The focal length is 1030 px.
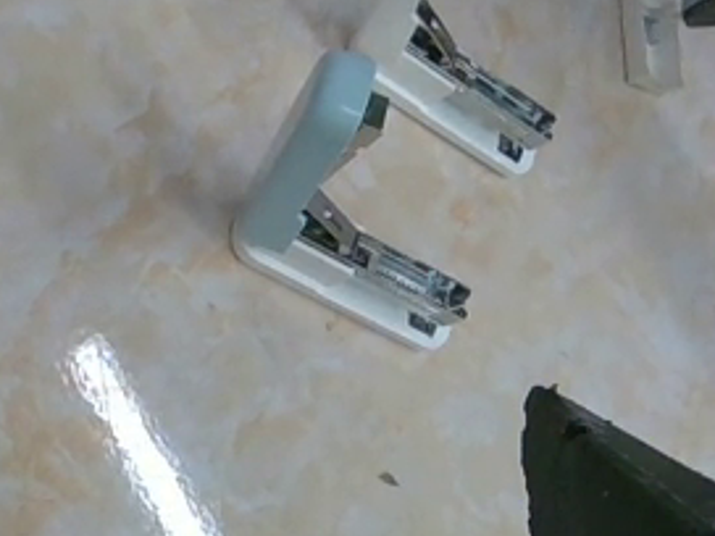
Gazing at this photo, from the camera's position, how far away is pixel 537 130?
48.2 cm

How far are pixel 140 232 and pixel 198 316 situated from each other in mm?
39

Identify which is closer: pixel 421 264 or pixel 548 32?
pixel 421 264

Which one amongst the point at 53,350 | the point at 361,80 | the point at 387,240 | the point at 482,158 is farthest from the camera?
the point at 482,158

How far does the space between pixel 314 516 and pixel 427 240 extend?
136 mm

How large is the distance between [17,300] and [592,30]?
35.7cm

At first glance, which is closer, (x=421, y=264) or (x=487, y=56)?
(x=421, y=264)

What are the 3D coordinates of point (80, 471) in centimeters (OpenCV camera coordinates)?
(-9.6, 7.1, 34.5)

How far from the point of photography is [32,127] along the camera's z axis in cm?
36.7

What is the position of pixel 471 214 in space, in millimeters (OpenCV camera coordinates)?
(51, -24, 484)

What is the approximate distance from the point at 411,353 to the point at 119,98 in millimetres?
162

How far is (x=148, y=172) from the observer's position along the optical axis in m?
0.391

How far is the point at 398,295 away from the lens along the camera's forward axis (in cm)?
42.0

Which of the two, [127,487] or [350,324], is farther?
[350,324]

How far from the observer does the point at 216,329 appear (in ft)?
1.282

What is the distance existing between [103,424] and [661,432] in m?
0.288

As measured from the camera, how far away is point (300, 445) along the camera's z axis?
400mm

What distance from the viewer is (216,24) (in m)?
0.428

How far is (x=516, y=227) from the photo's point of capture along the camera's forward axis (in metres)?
0.500

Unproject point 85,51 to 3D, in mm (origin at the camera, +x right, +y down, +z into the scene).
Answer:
(-105, -84, 388)

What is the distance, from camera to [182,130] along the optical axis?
1.327 feet

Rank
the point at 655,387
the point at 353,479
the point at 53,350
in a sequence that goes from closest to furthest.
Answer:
1. the point at 53,350
2. the point at 353,479
3. the point at 655,387

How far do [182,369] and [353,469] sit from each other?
0.083 m
